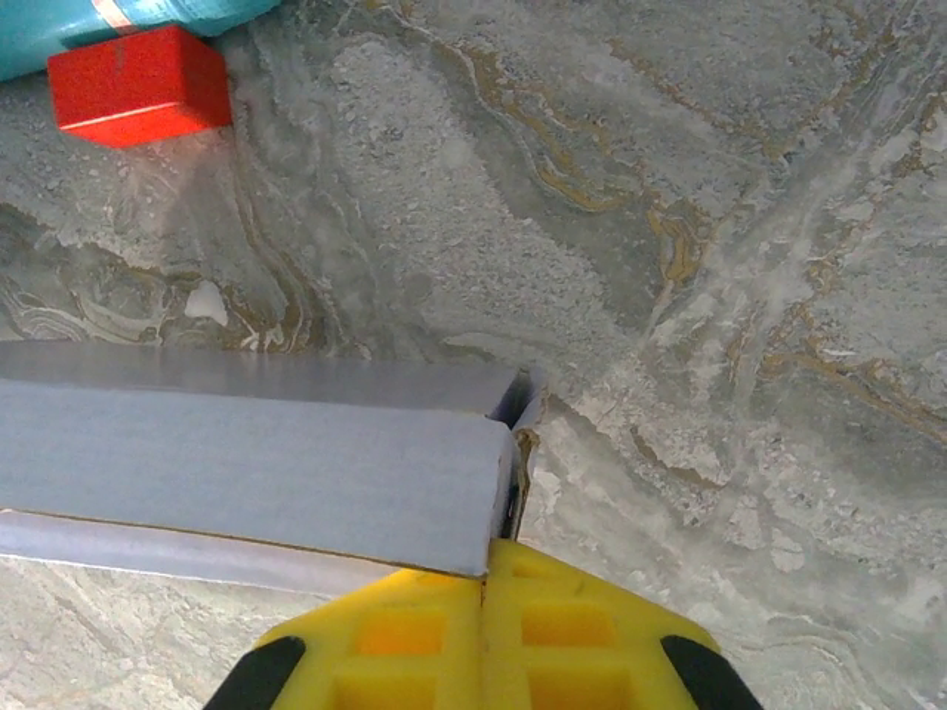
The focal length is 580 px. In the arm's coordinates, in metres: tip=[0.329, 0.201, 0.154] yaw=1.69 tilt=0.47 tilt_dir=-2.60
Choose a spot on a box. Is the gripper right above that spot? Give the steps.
Box: pixel (252, 466)
Going straight down, the gripper lands at: (552, 439)
Offset right in the picture ≈ -0.036 m
Offset up in the picture ≈ 0.018 m, after correcting for the viewing angle (in raw pixels, the point is below the landing spot)
Picture right, in the arm's axes = (cos(yaw), sin(yaw)) = (cos(1.69), sin(1.69)) = (-0.119, 0.993)
Picture up, in the arm's axes = (-sin(yaw), cos(yaw)) = (-0.993, -0.119)
Move = offset right × picture right + offset up × picture up = -0.036 × (-0.119, 0.993) + 0.018 × (-0.993, -0.119) = (-0.014, -0.038) m
Goal = tip + move = (0.329, 0.201) + (-0.014, -0.038) = (0.315, 0.163) m
Distance to move = √((-0.014)² + (-0.038)²) = 0.040 m
Lined up (within 0.02 m)? 0.040 ≥ 0.02, so no
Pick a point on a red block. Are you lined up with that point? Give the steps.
Red block: pixel (136, 85)
Going straight down, the gripper lands at: (552, 439)
Offset right in the picture ≈ -0.152 m
Offset up in the picture ≈ 0.142 m
Picture right, in the arm's axes = (cos(yaw), sin(yaw)) = (cos(1.69), sin(1.69)) = (-0.119, 0.993)
Picture up, in the arm's axes = (-sin(yaw), cos(yaw)) = (-0.993, -0.119)
Move = offset right × picture right + offset up × picture up = -0.152 × (-0.119, 0.993) + 0.142 × (-0.993, -0.119) = (-0.123, -0.168) m
Goal = tip + move = (0.329, 0.201) + (-0.123, -0.168) = (0.206, 0.033) m
Distance to move = √((-0.123)² + (-0.168)²) = 0.208 m
Lined up (within 0.02 m)? 0.208 ≥ 0.02, so no
